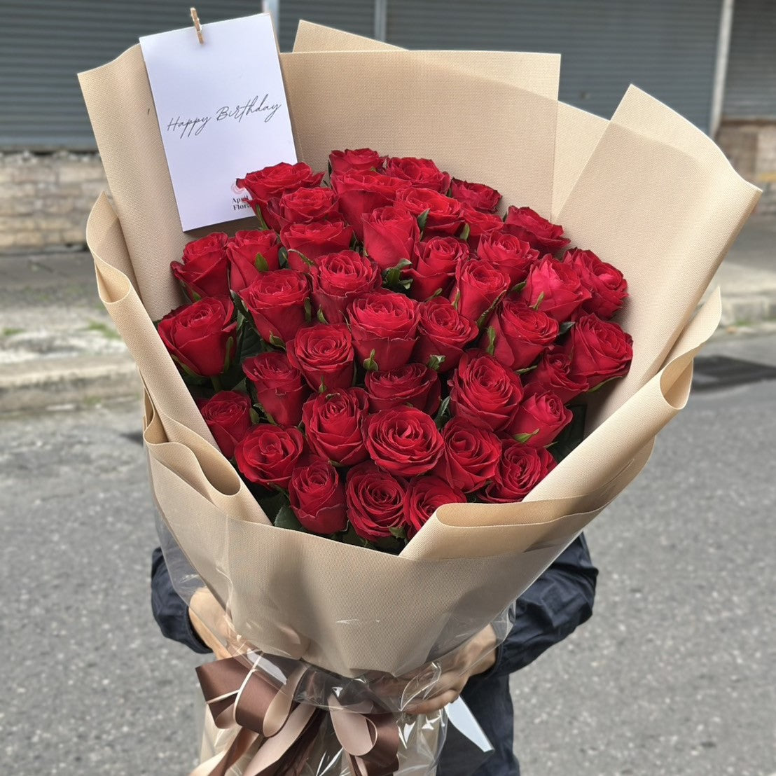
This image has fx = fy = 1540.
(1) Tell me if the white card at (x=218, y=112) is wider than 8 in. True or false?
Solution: False
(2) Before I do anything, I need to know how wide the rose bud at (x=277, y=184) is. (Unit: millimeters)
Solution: Approximately 57 mm.
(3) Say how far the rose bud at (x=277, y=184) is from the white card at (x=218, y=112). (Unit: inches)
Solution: Around 3.5 in, point to point.
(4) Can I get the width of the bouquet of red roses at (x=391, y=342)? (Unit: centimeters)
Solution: 33.1 cm wide.
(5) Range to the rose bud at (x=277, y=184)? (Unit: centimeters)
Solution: The camera is 114.9 cm from the rose bud at (x=277, y=184).
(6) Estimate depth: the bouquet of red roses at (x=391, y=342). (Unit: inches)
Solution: I'd estimate 41.7 in.
